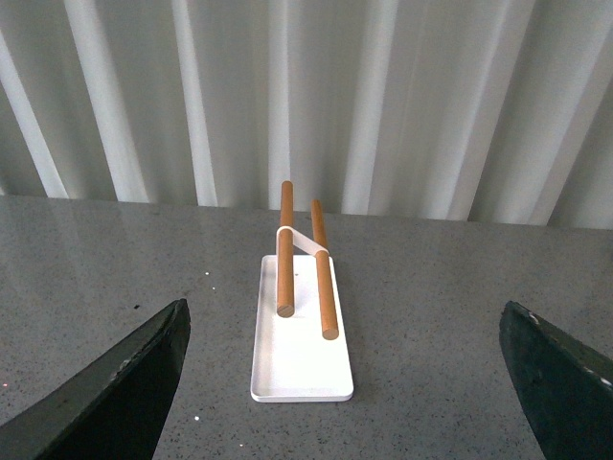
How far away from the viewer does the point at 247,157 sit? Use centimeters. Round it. approx. 72cm
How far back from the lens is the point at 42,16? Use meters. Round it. approx. 0.59m
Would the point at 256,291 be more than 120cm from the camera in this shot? no
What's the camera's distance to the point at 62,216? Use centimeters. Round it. approx. 70cm
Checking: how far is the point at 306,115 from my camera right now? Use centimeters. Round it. approx. 63cm
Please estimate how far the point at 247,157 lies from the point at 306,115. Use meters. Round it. approx. 0.15m
